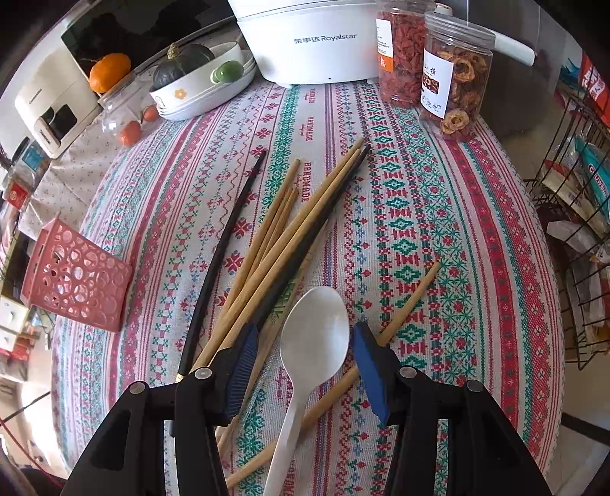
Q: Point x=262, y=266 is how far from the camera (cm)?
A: 14.2 centimeters.
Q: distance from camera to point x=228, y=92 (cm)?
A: 23.7 centimeters.
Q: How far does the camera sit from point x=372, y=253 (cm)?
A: 14.1 centimeters.
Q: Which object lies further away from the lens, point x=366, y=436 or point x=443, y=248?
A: Point x=443, y=248.
